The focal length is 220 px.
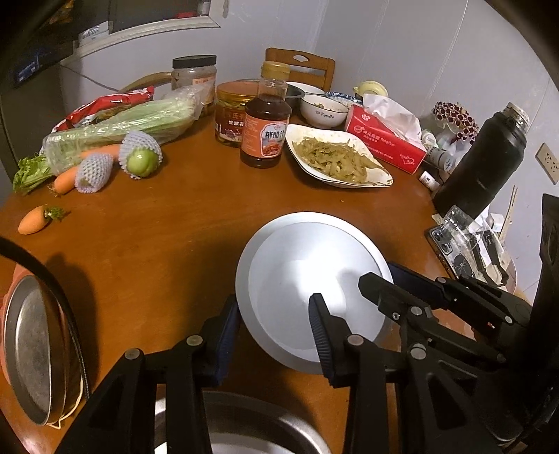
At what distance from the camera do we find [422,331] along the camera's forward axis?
0.081 meters

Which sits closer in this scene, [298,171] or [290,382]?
[290,382]

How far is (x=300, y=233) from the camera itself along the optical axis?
0.496 ft

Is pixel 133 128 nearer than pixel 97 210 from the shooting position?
No

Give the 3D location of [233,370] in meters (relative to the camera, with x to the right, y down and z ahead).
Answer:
(-0.036, 0.103, 0.151)

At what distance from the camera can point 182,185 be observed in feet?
0.830

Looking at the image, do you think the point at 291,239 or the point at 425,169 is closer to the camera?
the point at 291,239

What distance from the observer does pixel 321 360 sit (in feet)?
0.275

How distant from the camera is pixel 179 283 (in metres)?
0.184

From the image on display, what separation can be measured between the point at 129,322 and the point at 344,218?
27.3cm

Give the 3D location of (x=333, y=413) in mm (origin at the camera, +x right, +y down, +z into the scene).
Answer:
(48, 147, 139)

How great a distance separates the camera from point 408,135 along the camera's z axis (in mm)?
342

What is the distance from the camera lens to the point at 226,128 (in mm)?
295

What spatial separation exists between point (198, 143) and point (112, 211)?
7.22 inches

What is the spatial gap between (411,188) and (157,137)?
1.555ft

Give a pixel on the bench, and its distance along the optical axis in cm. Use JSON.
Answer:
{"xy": [157, 244], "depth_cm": 20.0}

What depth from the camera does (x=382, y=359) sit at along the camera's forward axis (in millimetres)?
64

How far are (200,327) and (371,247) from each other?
153 mm
